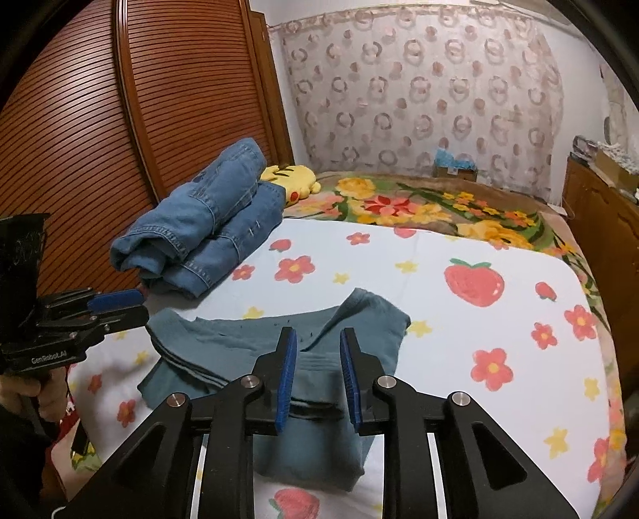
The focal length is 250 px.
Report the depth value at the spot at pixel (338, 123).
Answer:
1891 millimetres.
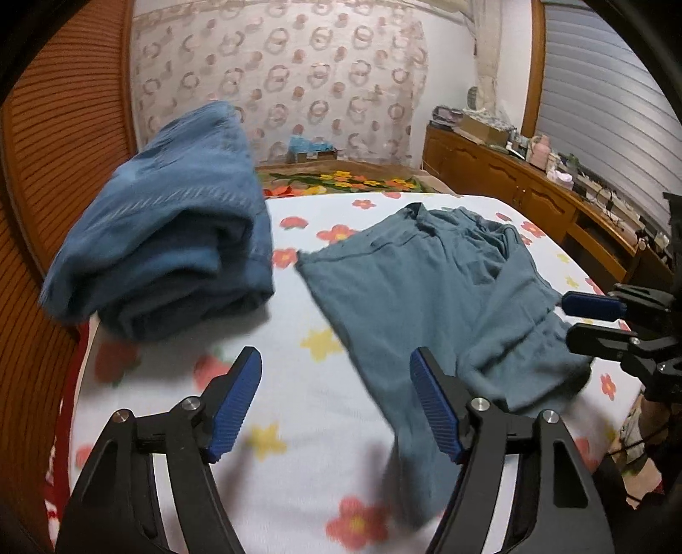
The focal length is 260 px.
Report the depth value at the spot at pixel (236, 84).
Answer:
1388 millimetres.
